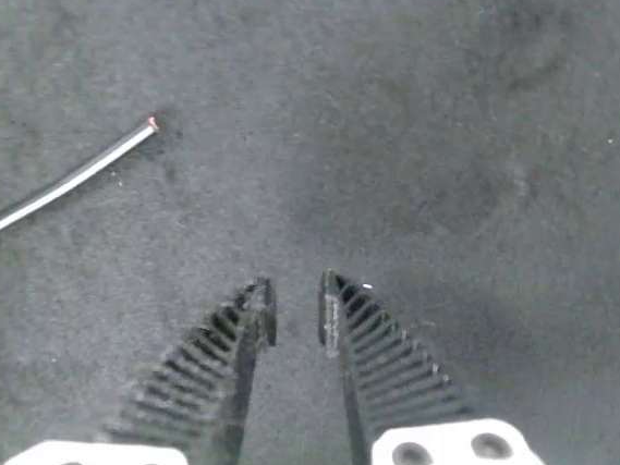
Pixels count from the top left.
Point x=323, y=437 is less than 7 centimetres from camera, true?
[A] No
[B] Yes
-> [A]
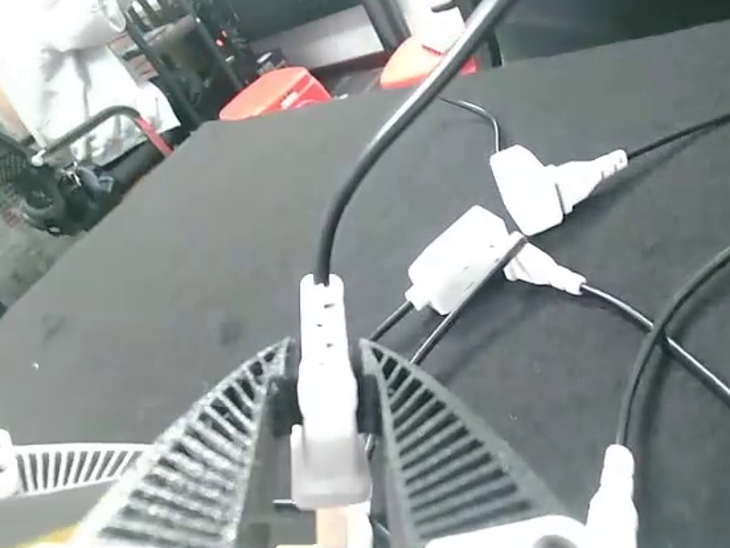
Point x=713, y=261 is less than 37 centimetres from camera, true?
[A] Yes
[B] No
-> [A]
